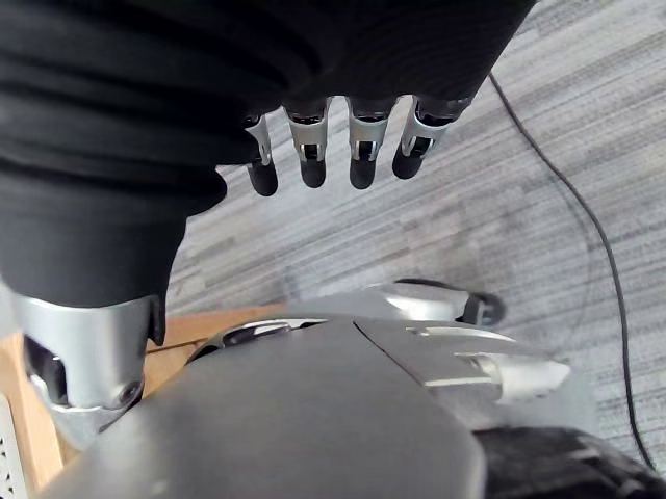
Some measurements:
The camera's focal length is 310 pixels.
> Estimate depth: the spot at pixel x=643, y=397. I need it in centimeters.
Estimated at 43.1 centimeters.
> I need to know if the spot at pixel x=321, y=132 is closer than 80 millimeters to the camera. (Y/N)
N
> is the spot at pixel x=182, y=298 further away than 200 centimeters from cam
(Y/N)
N
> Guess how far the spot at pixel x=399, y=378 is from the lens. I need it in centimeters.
Estimated at 7.0 centimeters.
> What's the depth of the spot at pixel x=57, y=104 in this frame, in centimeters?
It's roughly 3.2 centimeters from the lens.
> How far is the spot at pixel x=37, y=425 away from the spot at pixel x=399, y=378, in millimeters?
Roughly 300 millimeters.
